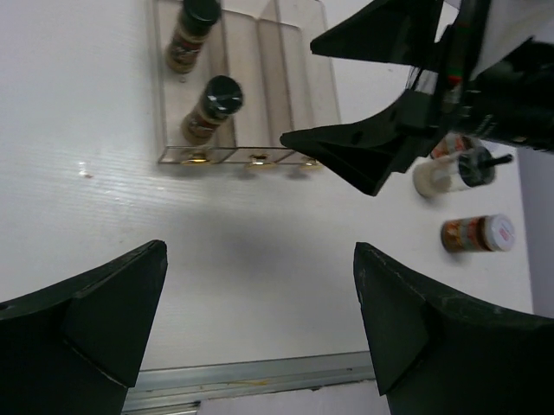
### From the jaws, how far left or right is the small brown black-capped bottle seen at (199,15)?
6.8 cm left

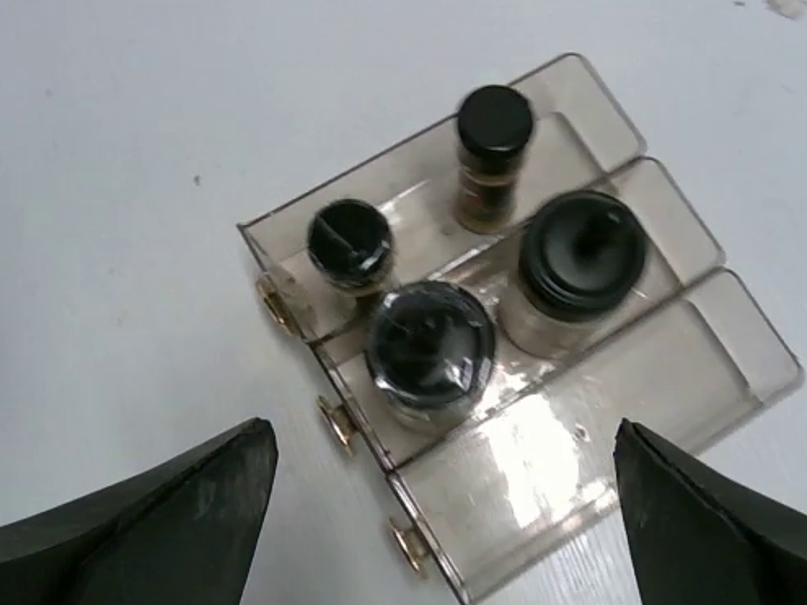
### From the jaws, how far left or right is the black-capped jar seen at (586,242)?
5.9 cm right

